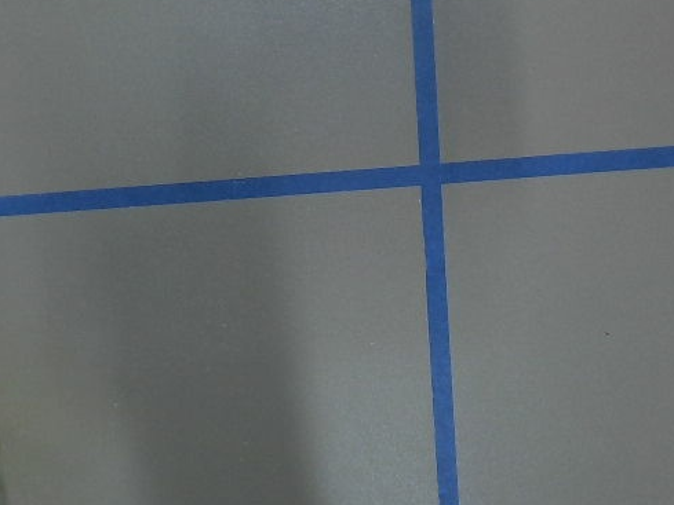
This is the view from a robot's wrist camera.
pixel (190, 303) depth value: 323 millimeters.
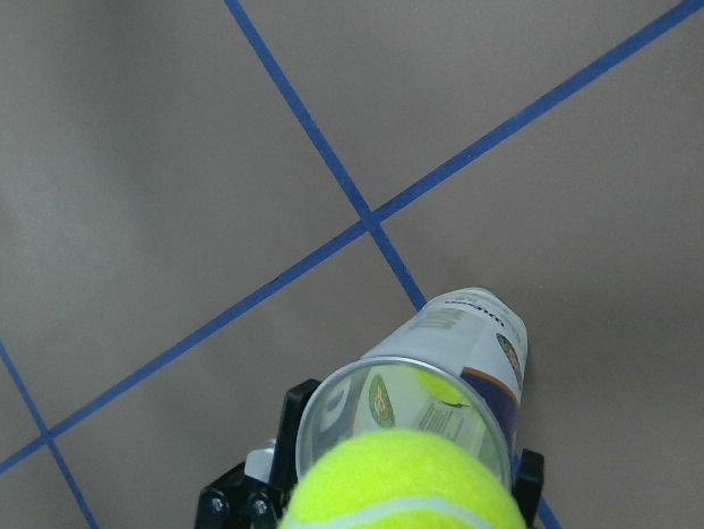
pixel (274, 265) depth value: 420 millimeters.
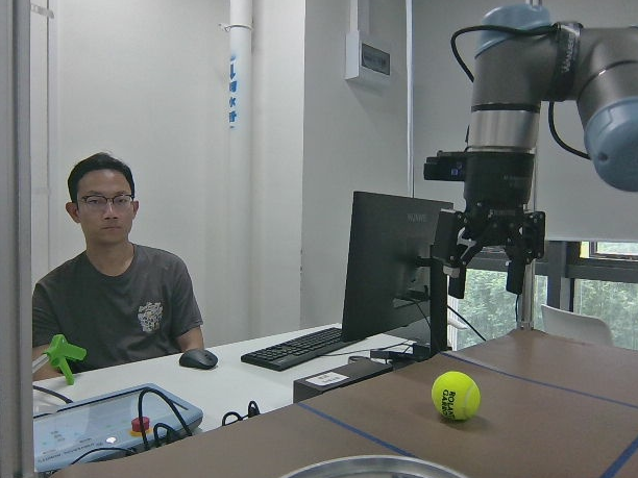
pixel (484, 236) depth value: 553 millimeters.
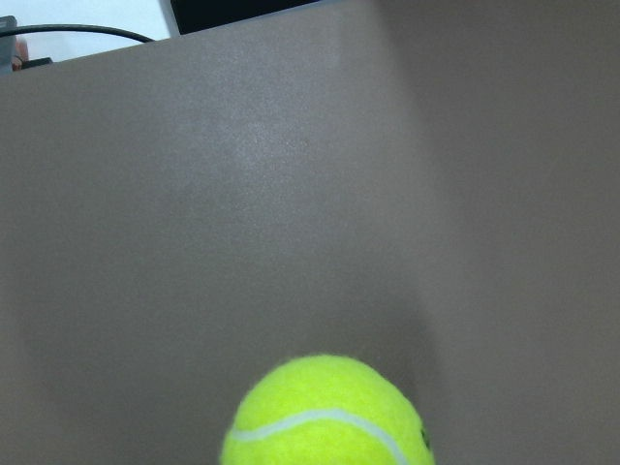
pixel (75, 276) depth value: 189 millimeters.
